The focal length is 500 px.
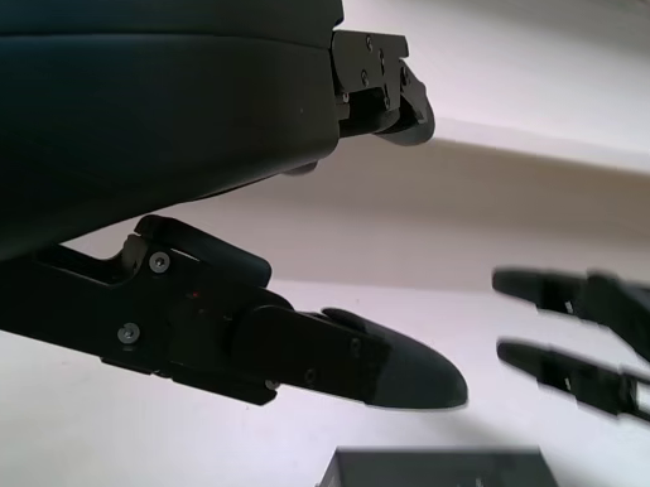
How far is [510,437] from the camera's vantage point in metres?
0.374

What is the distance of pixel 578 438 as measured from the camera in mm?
389

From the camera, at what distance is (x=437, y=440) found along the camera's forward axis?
1.162 feet

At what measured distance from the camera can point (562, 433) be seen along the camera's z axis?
393mm

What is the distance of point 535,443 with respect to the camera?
0.372m
